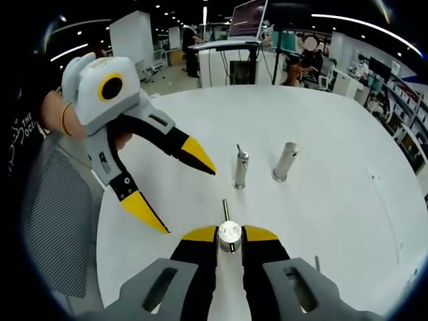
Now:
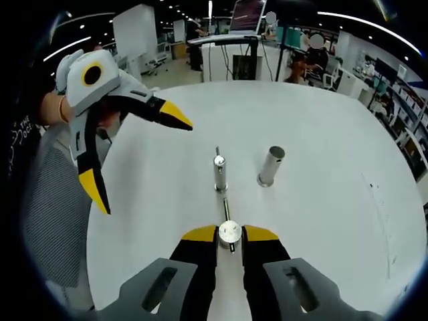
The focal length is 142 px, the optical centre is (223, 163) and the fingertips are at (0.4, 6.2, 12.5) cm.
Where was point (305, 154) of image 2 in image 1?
[312, 151]
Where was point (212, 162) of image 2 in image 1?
[235, 157]
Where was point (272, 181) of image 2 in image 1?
[286, 176]
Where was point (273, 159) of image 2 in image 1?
[289, 153]
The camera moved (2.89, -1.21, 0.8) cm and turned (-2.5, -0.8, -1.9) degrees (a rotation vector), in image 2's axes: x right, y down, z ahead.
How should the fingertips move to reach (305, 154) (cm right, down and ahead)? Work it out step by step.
Match in image 1: (312, 151)
Lens distortion: too large to triangulate
Depth by eye ≈ 23.9 cm
Right of the camera ≈ 15.9 cm
Down from the camera ≈ -1.6 cm
Offset = (right, down, depth) - fingertips = (15.9, -1.6, 23.9) - (0.4, 6.2, 12.5) = (15.5, -7.8, 11.4) cm
Between the fingers? no
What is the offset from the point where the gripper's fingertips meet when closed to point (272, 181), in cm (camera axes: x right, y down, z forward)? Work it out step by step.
Match in image 1: (286, 176)
Lens distortion: too large to triangulate
Depth by eye ≈ 19.8 cm
Right of the camera ≈ 7.2 cm
Down from the camera ≈ 2.7 cm
Offset = (right, down, depth) - fingertips = (7.2, 2.7, 19.8) - (0.4, 6.2, 12.5) = (6.8, -3.5, 7.3) cm
Between the fingers? no
